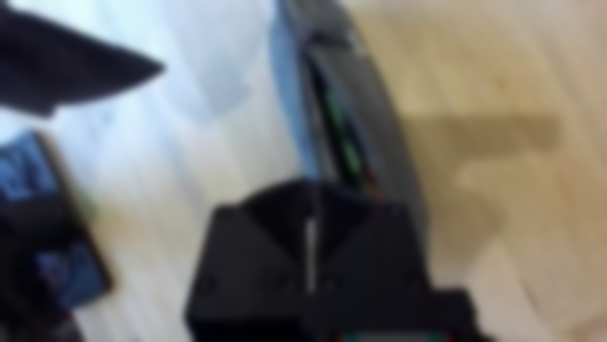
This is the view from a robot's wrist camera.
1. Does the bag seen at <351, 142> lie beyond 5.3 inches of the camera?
Yes.
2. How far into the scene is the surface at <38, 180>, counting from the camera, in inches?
Approximately 15.0 inches.
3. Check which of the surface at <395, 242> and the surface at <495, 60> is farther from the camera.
The surface at <495, 60>.
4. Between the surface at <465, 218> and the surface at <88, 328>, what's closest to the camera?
The surface at <465, 218>.
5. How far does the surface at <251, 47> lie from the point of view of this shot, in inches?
Approximately 13.0 inches.
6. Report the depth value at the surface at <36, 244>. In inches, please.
Approximately 13.7 inches.
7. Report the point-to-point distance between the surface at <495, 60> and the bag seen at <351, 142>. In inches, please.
Approximately 6.2 inches.
